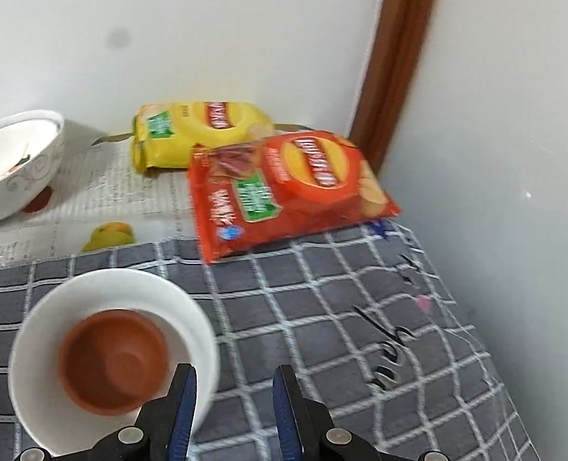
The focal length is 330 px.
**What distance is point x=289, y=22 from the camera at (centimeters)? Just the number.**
39.8

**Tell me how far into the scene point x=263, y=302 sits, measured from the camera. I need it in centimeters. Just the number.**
25.3

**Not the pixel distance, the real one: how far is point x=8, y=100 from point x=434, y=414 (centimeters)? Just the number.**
59.6

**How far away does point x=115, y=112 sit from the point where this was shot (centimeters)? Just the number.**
39.5

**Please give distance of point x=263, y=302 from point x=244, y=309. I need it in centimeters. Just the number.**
1.8

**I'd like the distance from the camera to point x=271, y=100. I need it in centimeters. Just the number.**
47.6

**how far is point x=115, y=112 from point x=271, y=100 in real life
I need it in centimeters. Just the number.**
22.9

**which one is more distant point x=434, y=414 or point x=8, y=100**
point x=8, y=100

